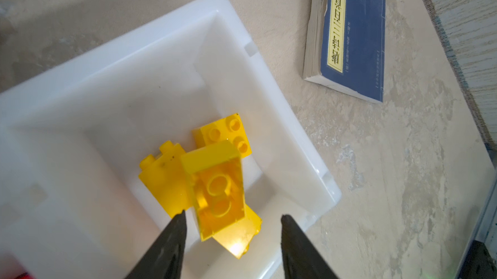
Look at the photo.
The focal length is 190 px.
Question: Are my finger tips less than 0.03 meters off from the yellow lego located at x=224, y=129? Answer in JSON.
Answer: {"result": false}

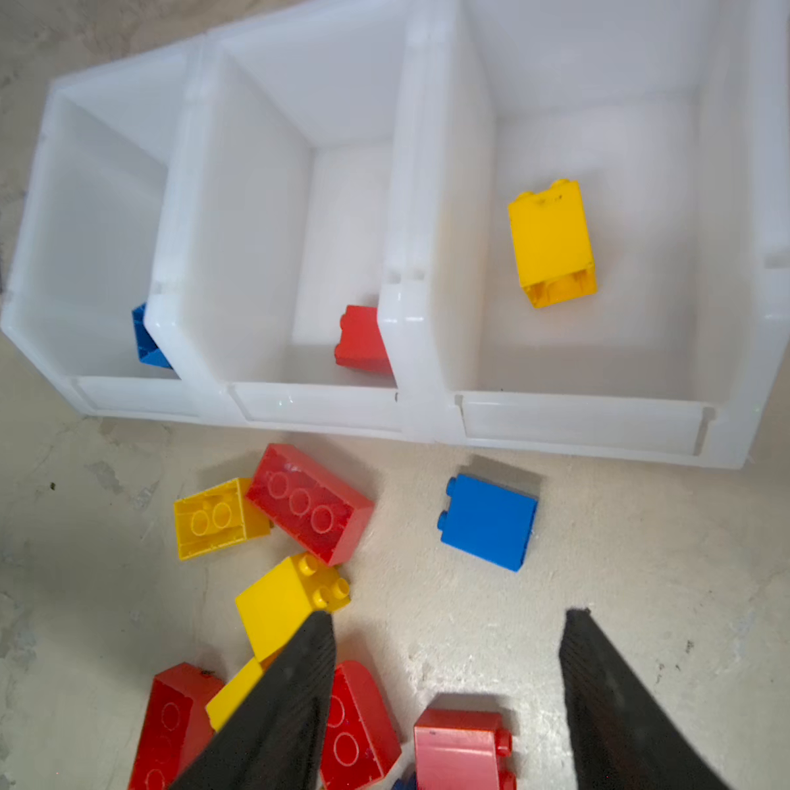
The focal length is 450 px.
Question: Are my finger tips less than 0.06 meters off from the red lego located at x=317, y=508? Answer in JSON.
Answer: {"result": false}

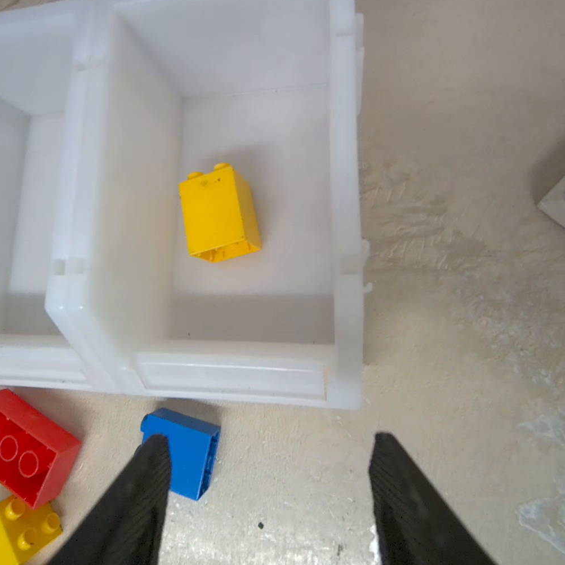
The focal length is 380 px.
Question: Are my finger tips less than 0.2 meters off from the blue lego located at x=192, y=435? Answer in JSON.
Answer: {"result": true}

